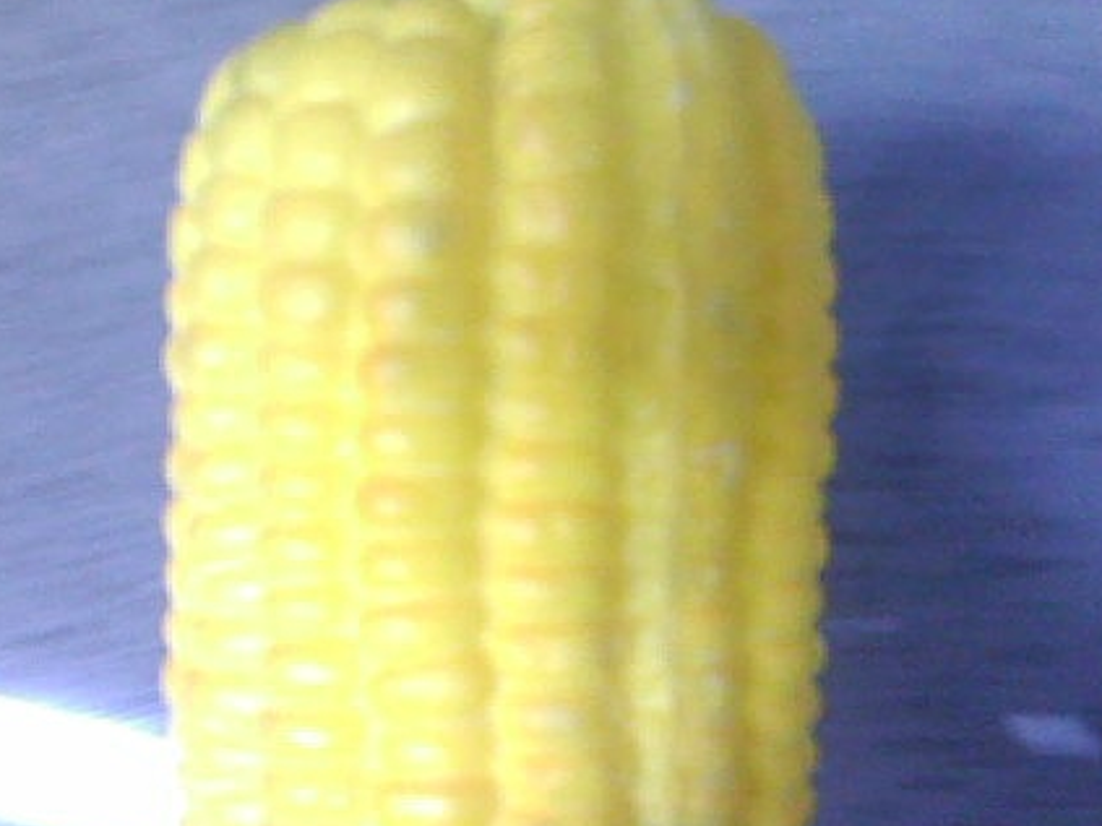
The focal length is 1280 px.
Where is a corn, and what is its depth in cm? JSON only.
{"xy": [498, 300], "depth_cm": 8.1}
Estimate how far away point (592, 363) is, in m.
0.08
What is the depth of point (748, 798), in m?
0.09
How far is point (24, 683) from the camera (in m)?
0.21
